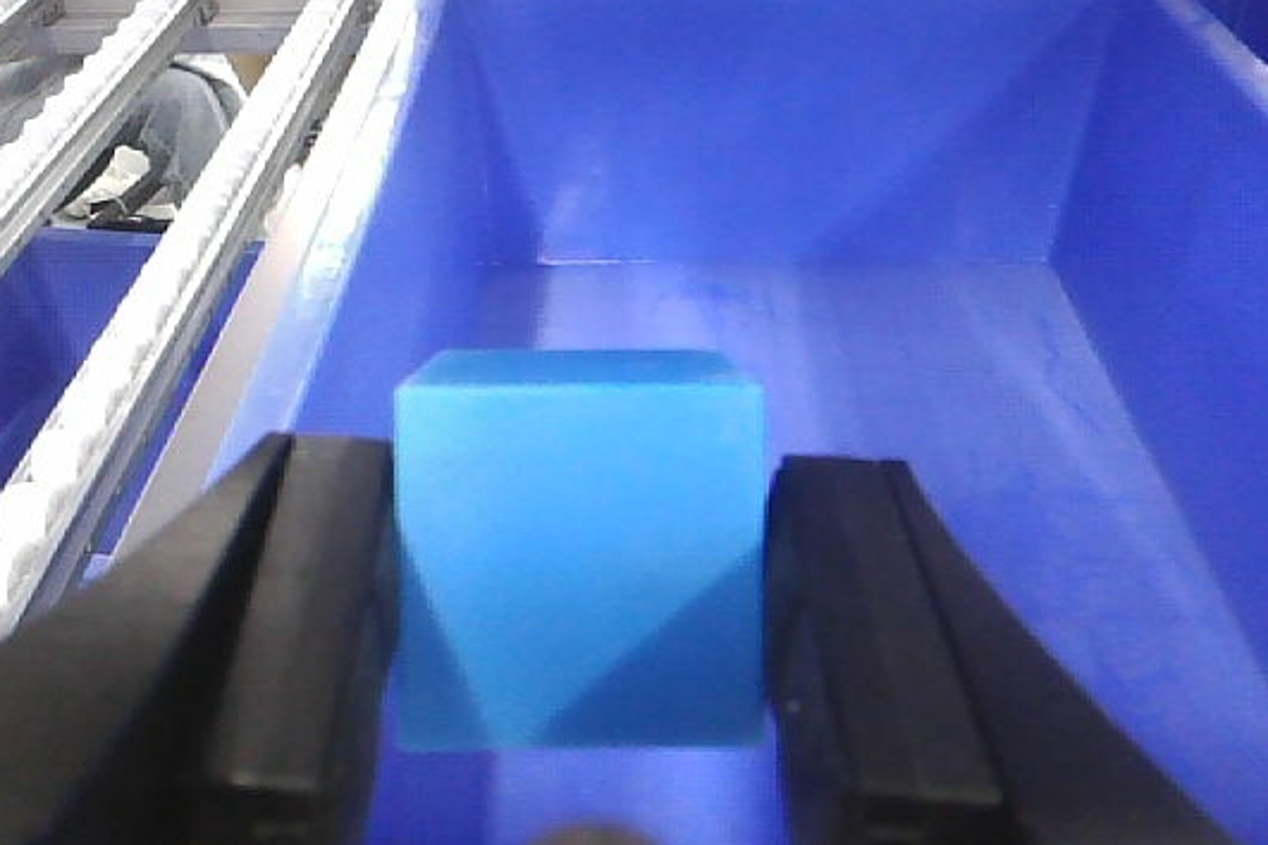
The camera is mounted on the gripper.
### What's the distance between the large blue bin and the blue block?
I'd say 52.9 cm.

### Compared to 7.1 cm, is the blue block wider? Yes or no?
no

